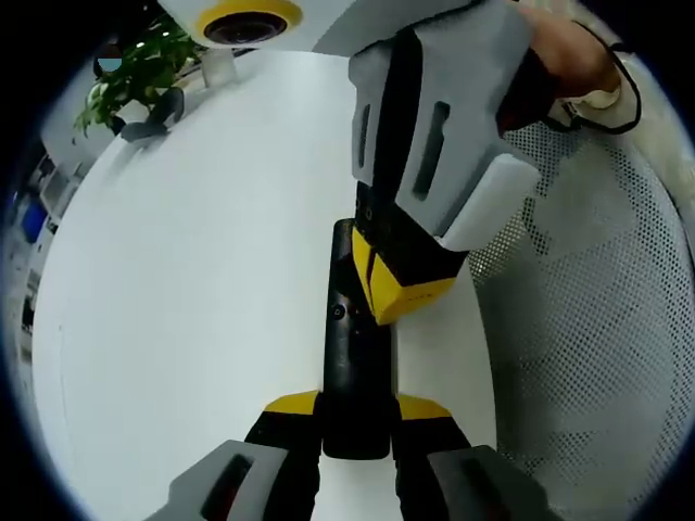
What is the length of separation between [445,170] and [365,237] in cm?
5.5

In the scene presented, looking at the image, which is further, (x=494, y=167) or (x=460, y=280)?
(x=460, y=280)

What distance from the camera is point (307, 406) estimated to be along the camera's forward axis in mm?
83

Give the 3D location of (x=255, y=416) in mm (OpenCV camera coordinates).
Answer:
(-66, 88, 116)

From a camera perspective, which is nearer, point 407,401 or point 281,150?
point 407,401

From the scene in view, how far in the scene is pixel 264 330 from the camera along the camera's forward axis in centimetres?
13.8

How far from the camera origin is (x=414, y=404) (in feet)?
0.288

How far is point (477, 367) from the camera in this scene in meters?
0.132

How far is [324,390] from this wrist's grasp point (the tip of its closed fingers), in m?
0.023

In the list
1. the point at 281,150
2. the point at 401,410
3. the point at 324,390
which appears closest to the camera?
the point at 401,410

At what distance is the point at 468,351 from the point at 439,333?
0.025m

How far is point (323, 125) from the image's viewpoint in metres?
0.230

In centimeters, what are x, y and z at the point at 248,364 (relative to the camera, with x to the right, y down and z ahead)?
(-7.2, 5.6, 12.9)

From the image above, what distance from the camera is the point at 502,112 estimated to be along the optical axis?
3.2 centimetres

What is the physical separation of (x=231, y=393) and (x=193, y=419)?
0.045 m

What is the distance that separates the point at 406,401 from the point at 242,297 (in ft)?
0.406

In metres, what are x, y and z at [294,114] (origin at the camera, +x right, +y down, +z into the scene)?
(-0.087, -0.220, 0.244)

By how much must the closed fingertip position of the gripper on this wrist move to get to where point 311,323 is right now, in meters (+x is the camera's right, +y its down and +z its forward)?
(-0.028, -0.021, 0.017)

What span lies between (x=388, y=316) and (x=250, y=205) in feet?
0.507

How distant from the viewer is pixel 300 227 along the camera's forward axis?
0.169 meters

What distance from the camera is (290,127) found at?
0.229 metres

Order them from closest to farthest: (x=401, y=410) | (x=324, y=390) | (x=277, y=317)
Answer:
(x=401, y=410), (x=324, y=390), (x=277, y=317)

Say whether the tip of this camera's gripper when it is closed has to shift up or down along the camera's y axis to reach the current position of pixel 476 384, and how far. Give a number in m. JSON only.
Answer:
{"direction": "down", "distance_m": 0.021}

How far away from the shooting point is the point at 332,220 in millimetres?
172

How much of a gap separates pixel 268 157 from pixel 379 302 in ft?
0.663

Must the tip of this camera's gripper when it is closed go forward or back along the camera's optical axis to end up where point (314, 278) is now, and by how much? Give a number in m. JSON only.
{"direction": "forward", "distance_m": 0.029}

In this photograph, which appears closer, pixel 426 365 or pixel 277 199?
pixel 426 365
